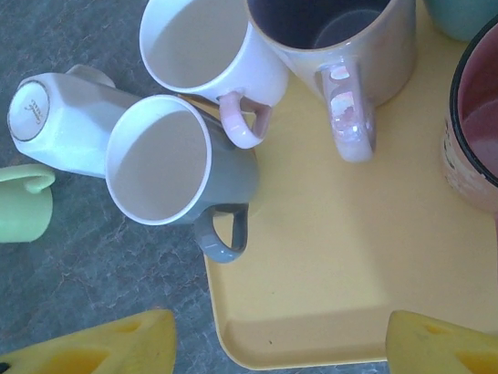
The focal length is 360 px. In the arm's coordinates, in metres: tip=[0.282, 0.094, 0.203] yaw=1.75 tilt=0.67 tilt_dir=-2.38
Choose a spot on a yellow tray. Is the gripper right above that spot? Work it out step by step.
Yellow tray: pixel (332, 278)
Going straight down, the gripper lands at: (383, 263)
Error right in the image ≈ -0.038 m
Error up in the image ≈ -0.013 m
Image right, in the arm's axes = (cos(yaw), sin(yaw)) = (cos(1.75), sin(1.75)) = (-0.178, 0.984)
Image up, in the arm's axes = (-sin(yaw), cos(yaw)) = (-0.984, -0.178)
Move = error right × image right + error up × image up = -0.038 × (-0.178, 0.984) + (-0.013) × (-0.984, -0.178) = (0.020, -0.035) m
Target = tip + move = (0.282, 0.094) + (0.020, -0.035) = (0.302, 0.059) m
Length of the move = √(0.020² + (-0.035)²) = 0.040 m
Lined up (within 0.02 m)? 0.040 ≥ 0.02, so no
